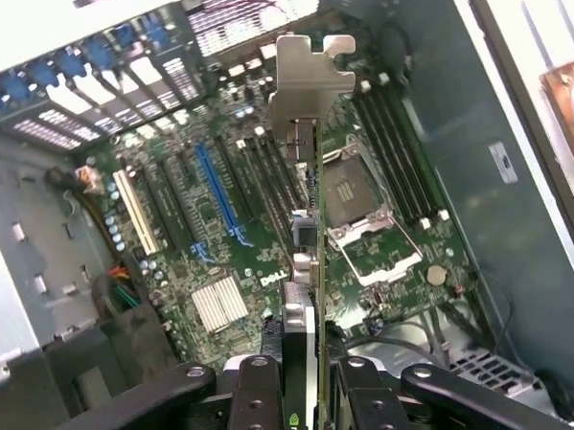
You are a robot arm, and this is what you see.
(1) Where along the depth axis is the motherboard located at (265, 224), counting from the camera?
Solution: 377 mm
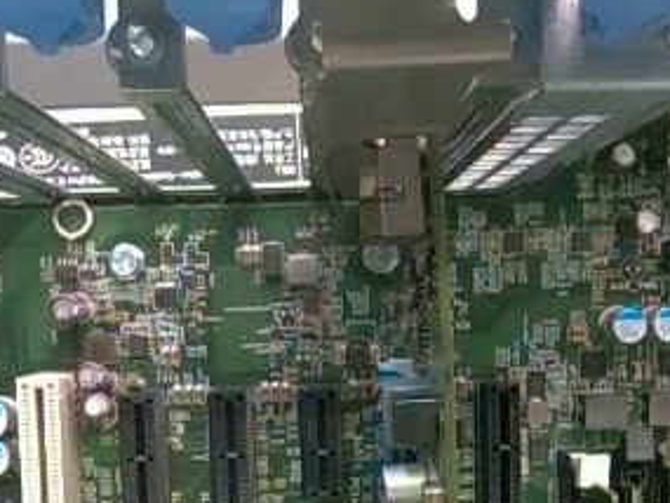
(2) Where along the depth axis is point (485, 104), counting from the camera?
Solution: 120 mm
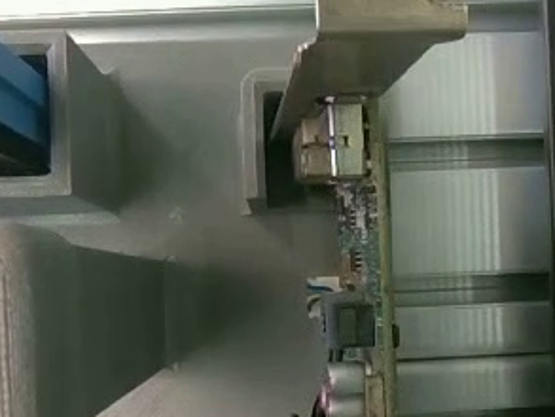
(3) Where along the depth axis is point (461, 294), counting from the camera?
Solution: 215 mm
